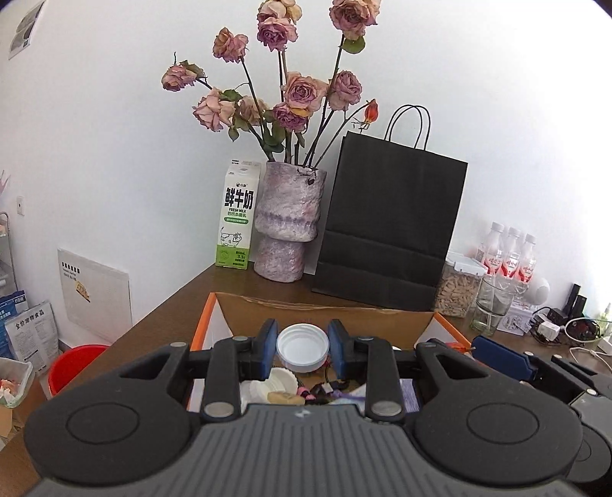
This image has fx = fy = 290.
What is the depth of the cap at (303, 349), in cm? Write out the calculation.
Actual span ≈ 2.6 cm
Edges: (303, 323), (303, 373)
Span in the image = 373 - 323 = 50 px
Distance = focal length * actual span / span in the image = 290 * 2.6 / 50 = 15.1 cm
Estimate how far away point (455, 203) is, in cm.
49.2
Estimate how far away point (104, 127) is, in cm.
66.7
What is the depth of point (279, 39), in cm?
34.7
